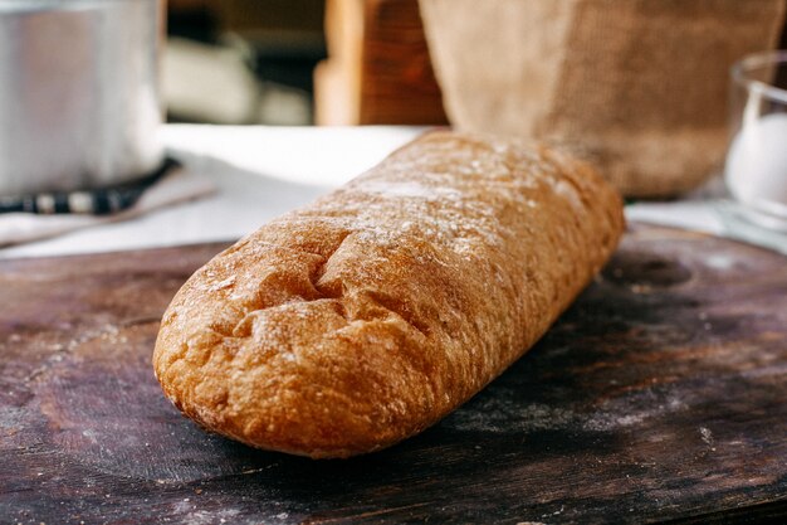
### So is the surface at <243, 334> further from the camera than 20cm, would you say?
yep

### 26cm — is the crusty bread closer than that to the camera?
nope

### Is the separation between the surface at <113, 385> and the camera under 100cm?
yep

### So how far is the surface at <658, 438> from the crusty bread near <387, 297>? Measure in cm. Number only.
13.2

